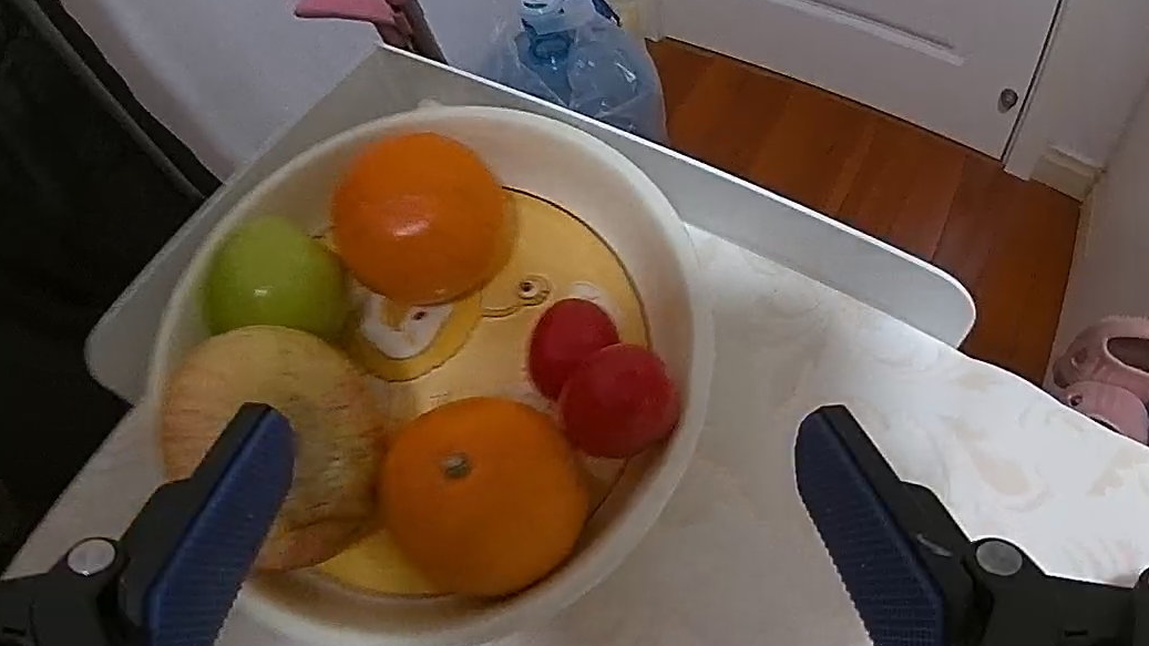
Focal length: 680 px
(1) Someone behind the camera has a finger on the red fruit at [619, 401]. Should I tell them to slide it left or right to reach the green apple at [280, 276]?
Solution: Left.
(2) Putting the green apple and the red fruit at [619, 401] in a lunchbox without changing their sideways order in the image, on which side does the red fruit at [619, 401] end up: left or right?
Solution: Right.
